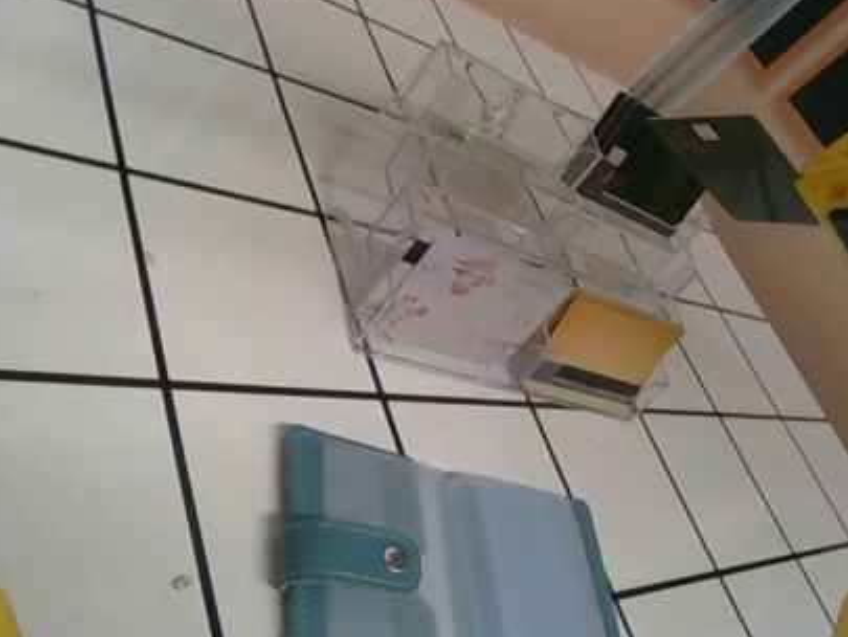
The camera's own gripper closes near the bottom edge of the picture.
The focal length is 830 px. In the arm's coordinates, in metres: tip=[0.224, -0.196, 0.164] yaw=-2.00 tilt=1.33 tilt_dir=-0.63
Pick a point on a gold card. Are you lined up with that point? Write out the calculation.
Gold card: pixel (601, 344)
Going straight down, the gripper lands: below the image
Error right in the image ≈ 0.206 m
Error up in the image ≈ 0.257 m
Image right, in the arm's axes = (cos(yaw), sin(yaw)) = (cos(-2.00), sin(-2.00)) = (-0.416, -0.909)
Image up, in the arm's axes = (-sin(yaw), cos(yaw)) = (0.909, -0.416)
Move = error right * image right + error up * image up = 0.206 * (-0.416, -0.909) + 0.257 * (0.909, -0.416) = (0.148, -0.294) m
Target = tip + move = (0.224, -0.196) + (0.148, -0.294) = (0.372, -0.490) m
Length of the move = sqrt(0.148^2 + (-0.294)^2) = 0.329 m
Lined up (within 0.02 m)? 0.329 >= 0.02, so no
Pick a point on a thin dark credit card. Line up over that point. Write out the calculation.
Thin dark credit card: pixel (727, 166)
Going straight down, the gripper lands: below the image
Error right in the image ≈ 0.186 m
Error up in the image ≈ 0.280 m
Image right, in the arm's axes = (cos(yaw), sin(yaw)) = (cos(-2.00), sin(-2.00)) = (-0.416, -0.909)
Image up, in the arm's axes = (-sin(yaw), cos(yaw)) = (0.909, -0.416)
Move = error right * image right + error up * image up = 0.186 * (-0.416, -0.909) + 0.280 * (0.909, -0.416) = (0.177, -0.286) m
Target = tip + move = (0.224, -0.196) + (0.177, -0.286) = (0.401, -0.482) m
Length of the move = sqrt(0.177^2 + (-0.286)^2) = 0.336 m
Lined up before moving (within 0.02 m)? 0.336 >= 0.02, so no
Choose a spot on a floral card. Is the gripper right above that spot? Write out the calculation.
Floral card: pixel (449, 304)
Going straight down, the gripper lands: below the image
Error right in the image ≈ 0.112 m
Error up in the image ≈ 0.234 m
Image right, in the arm's axes = (cos(yaw), sin(yaw)) = (cos(-2.00), sin(-2.00)) = (-0.416, -0.909)
Image up, in the arm's axes = (-sin(yaw), cos(yaw)) = (0.909, -0.416)
Move = error right * image right + error up * image up = 0.112 * (-0.416, -0.909) + 0.234 * (0.909, -0.416) = (0.166, -0.199) m
Target = tip + move = (0.224, -0.196) + (0.166, -0.199) = (0.390, -0.395) m
Length of the move = sqrt(0.166^2 + (-0.199)^2) = 0.259 m
Lined up (within 0.02 m)? 0.259 >= 0.02, so no
